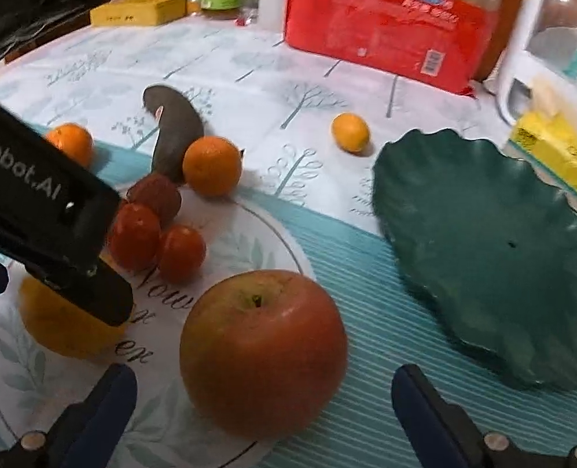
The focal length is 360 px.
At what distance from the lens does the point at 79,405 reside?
7.4 cm

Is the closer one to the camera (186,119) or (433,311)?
(433,311)

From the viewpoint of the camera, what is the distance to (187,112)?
0.845ft

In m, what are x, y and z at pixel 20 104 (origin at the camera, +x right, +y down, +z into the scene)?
(-0.322, -0.170, 0.321)

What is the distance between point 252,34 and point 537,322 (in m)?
0.554

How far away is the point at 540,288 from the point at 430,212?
4.13 inches

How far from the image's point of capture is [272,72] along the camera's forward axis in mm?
400

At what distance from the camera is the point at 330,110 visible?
34.5cm

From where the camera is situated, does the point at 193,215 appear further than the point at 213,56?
No

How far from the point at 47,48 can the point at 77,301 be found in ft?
2.105

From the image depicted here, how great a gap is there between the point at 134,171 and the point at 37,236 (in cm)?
19.2

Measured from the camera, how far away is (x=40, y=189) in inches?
2.70

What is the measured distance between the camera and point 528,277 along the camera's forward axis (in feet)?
0.718

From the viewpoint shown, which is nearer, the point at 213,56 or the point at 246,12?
the point at 213,56

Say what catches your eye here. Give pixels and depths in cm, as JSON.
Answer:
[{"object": "yellow tissue pack", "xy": [558, 155], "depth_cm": 30.3}, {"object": "red apple", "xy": [263, 352], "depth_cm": 11.0}, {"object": "green wavy dish", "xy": [500, 253], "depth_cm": 23.0}, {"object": "yellow box", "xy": [139, 11], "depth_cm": 52.2}, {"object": "red package", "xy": [385, 22], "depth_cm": 40.2}]

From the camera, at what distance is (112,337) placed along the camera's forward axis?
14.0cm

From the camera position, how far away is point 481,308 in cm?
19.3

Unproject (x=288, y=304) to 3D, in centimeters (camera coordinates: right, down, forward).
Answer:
(0.0, 2.5, 12.3)
